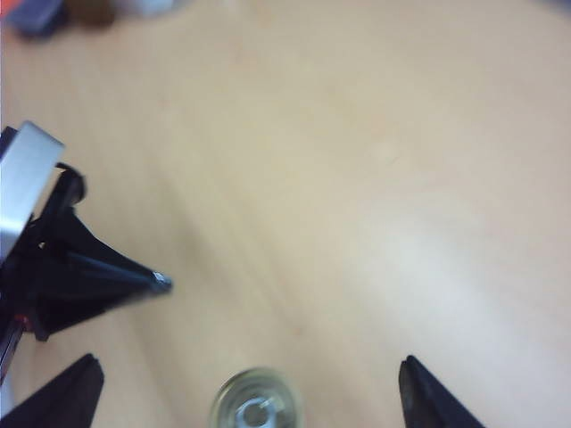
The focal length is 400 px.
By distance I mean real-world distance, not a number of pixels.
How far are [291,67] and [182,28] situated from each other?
0.199 m

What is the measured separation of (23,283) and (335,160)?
315mm

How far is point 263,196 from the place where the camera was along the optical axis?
429 millimetres

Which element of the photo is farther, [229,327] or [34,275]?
[229,327]

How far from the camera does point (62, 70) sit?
579mm

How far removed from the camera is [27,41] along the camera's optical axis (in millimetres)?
631

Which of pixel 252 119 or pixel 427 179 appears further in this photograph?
pixel 252 119

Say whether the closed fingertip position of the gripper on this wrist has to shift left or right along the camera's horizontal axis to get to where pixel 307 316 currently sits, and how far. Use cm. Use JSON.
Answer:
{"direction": "right", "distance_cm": 2.3}

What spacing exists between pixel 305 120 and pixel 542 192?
0.265 m

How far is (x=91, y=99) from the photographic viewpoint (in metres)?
0.539

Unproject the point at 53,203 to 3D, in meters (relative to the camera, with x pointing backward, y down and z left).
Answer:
(-0.286, -0.006, 0.166)

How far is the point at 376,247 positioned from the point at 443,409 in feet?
1.019

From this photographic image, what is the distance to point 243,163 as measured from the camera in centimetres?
45.8

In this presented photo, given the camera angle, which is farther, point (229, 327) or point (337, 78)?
point (337, 78)

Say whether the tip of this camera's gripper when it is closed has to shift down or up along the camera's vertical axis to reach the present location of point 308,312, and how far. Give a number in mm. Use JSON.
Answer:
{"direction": "down", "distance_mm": 50}

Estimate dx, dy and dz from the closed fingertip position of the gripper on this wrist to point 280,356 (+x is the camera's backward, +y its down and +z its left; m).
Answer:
(-0.238, 0.081, -0.001)

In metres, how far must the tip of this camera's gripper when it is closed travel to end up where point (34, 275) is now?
0.205

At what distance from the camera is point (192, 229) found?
0.410 m

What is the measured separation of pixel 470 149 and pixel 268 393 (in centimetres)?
33.7

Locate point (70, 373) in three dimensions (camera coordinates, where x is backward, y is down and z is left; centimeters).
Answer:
(-8.7, 3.4, 4.7)

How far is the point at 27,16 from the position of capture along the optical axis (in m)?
0.617

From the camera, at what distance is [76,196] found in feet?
1.049

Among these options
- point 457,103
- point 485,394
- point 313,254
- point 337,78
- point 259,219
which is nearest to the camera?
point 485,394

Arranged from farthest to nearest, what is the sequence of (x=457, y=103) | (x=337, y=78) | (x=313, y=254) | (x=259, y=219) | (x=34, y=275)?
(x=337, y=78)
(x=457, y=103)
(x=259, y=219)
(x=313, y=254)
(x=34, y=275)

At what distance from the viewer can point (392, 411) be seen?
12.09 inches

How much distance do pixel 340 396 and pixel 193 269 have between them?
6.77 inches

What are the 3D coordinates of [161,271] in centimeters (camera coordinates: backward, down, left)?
(-38.5, 5.6, 12.3)
